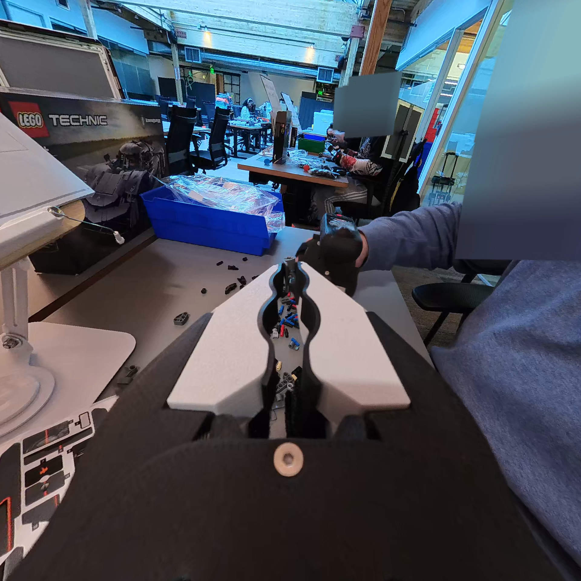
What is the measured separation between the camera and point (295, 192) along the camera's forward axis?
1781mm

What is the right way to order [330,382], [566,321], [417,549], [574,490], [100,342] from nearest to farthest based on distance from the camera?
1. [417,549]
2. [330,382]
3. [574,490]
4. [566,321]
5. [100,342]

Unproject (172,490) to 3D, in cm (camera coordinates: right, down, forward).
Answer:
(-2.2, 3.7, 4.5)

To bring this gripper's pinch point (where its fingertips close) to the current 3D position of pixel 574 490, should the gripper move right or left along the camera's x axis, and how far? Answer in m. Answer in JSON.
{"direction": "right", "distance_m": 0.237}

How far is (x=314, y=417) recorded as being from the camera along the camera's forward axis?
0.28 meters

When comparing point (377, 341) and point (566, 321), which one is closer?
point (377, 341)

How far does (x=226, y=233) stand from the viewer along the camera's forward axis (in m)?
0.56

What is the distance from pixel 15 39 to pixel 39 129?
1.474ft

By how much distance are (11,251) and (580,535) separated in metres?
0.51

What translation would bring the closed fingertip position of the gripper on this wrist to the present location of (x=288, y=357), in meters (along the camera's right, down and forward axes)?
(-0.003, 0.112, 0.200)

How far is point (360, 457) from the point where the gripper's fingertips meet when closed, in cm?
11.4

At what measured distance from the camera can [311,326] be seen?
10.5 cm

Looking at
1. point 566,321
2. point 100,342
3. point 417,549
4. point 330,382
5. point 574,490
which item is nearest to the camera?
point 417,549

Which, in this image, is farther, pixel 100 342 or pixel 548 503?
pixel 100 342

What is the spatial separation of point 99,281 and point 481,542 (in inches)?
21.40

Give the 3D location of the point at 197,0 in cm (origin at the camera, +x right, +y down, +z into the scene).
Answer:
(-184.5, -576.9, 484.8)

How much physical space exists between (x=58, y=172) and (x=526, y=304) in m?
0.58

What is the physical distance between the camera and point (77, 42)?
600 mm

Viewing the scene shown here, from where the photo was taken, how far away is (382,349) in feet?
0.26

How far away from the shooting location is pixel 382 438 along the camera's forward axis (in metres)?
0.06

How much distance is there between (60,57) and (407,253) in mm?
922

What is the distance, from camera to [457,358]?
1.086ft

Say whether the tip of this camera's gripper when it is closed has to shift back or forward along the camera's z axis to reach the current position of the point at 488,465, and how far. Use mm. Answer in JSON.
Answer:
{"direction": "back", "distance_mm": 100}

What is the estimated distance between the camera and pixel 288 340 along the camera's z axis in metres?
0.38

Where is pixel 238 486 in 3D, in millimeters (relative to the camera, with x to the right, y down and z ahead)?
(-10, 37, 45)

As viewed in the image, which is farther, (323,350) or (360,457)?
(323,350)

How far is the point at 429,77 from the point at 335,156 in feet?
14.34
